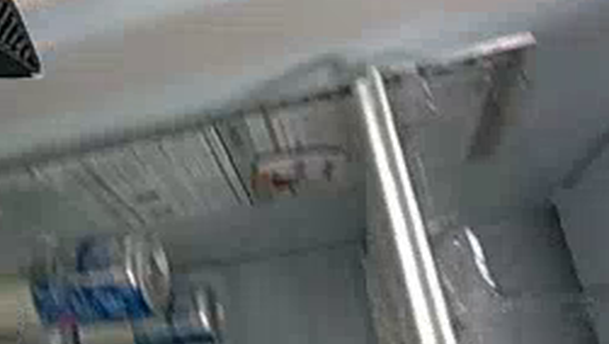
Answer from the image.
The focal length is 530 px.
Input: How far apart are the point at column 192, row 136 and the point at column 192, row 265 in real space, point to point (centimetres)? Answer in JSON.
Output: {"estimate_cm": 26.6}
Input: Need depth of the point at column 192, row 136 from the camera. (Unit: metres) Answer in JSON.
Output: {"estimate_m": 0.356}
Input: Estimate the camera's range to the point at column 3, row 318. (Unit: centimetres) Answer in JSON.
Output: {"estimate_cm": 28.8}
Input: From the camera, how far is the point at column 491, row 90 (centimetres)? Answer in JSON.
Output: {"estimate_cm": 36.9}
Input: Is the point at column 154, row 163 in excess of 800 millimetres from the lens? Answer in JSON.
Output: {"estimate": false}
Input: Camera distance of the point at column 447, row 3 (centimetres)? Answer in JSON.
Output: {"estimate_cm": 29.3}
